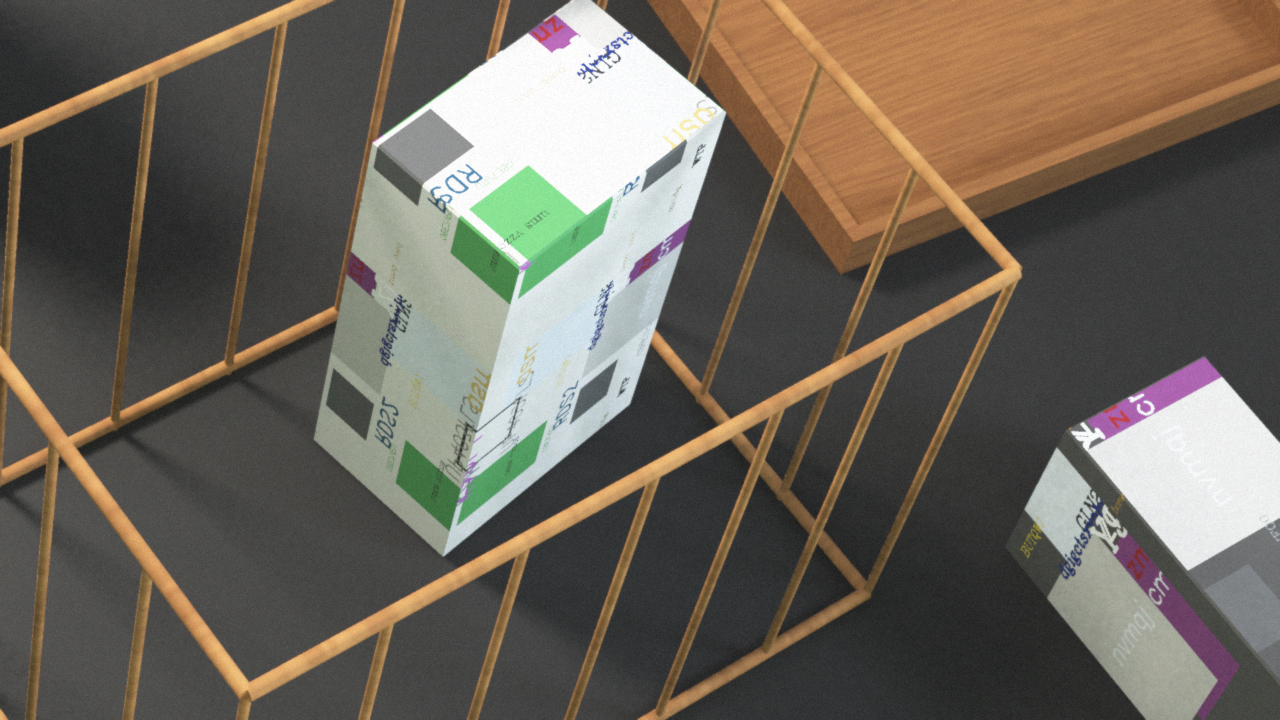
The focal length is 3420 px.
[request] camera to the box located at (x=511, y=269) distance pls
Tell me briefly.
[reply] 100.9 centimetres, roughly.
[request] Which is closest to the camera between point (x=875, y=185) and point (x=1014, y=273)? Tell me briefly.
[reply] Closer: point (x=1014, y=273)
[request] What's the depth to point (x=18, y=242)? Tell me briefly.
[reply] Maybe 117.8 centimetres.
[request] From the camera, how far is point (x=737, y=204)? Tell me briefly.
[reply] About 124.6 centimetres from the camera.
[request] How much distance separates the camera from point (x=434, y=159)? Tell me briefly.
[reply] It's roughly 102.3 centimetres from the lens.
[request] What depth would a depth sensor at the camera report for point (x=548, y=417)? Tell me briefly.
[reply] 112.4 centimetres, roughly.
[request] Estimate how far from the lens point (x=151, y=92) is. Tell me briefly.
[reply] Around 99.7 centimetres.
